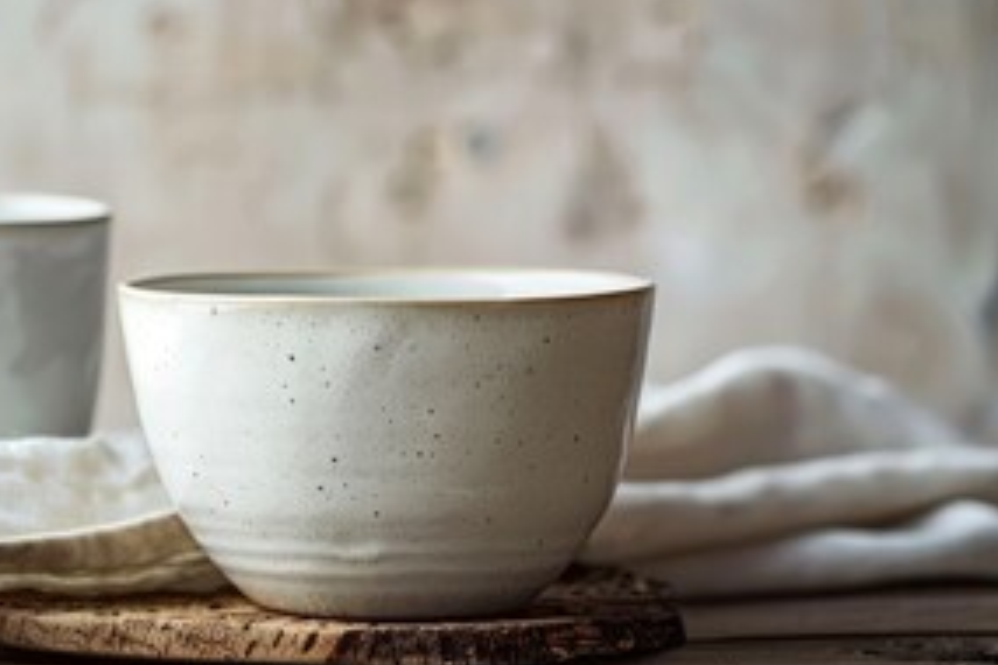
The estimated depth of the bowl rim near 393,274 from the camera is 41.3 inches.
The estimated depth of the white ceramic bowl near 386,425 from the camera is 38.0 inches.
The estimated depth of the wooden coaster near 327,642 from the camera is 38.4 inches.
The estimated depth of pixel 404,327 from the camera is 37.7 inches.
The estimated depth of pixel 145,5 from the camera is 55.2 inches.
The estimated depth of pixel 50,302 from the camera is 43.2 inches.
